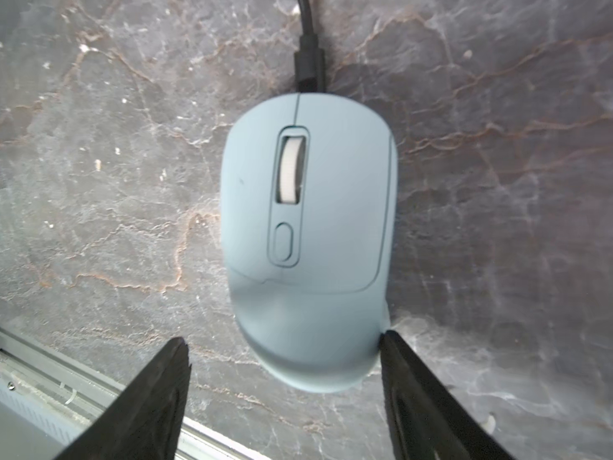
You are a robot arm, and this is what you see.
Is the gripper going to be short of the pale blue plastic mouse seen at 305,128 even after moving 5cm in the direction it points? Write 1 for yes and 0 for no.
0
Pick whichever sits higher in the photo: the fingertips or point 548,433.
the fingertips
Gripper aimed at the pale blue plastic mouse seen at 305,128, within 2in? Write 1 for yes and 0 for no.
0
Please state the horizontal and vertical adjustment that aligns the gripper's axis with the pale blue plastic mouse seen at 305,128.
right 0.7cm and up 6.8cm
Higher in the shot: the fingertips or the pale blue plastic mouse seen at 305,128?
the pale blue plastic mouse seen at 305,128
